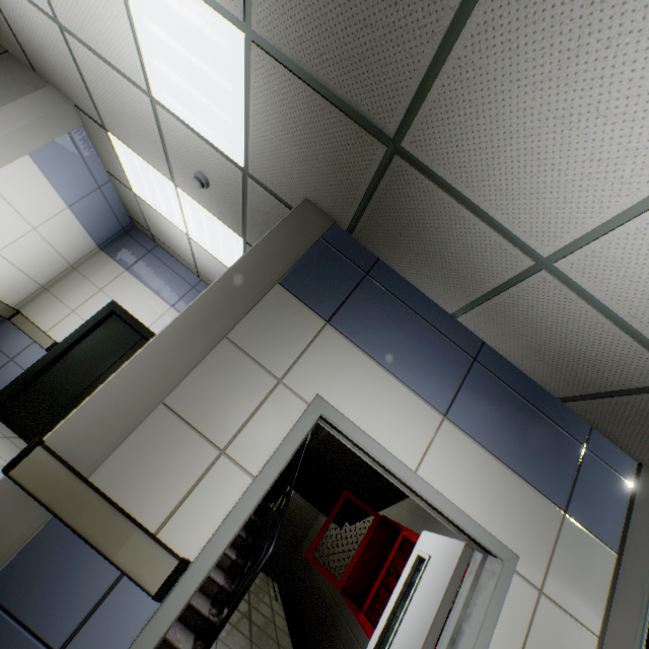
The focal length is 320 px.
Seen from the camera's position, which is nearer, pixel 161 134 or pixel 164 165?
pixel 161 134

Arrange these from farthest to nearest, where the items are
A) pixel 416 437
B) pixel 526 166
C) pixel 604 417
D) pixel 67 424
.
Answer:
pixel 604 417, pixel 416 437, pixel 67 424, pixel 526 166

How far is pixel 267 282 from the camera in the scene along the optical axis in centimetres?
214

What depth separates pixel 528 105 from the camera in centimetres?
126

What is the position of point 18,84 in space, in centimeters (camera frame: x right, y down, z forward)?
(-334, -262, 355)

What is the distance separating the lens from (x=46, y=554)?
4.86ft

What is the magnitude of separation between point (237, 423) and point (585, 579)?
2.37 metres

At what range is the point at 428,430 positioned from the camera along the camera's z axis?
2100 mm

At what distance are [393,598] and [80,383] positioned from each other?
195 inches

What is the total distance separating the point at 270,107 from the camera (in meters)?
2.03

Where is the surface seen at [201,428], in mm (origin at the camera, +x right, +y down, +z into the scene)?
(-682, 575, 1796)

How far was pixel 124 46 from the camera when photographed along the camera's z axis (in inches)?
95.1

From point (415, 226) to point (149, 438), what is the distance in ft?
6.40

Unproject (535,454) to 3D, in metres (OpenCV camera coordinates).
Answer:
(1.45, 0.89, 2.22)

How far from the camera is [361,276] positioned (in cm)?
236

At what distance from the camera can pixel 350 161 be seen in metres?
1.96

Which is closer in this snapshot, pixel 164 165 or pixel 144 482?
pixel 144 482

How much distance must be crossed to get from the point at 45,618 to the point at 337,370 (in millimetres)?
1761

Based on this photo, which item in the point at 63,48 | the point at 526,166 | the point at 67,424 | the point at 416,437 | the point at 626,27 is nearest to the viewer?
the point at 626,27

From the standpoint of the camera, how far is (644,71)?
103cm

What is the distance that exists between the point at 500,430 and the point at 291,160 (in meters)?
2.35

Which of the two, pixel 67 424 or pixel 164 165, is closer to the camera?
pixel 67 424

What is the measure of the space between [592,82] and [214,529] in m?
2.46
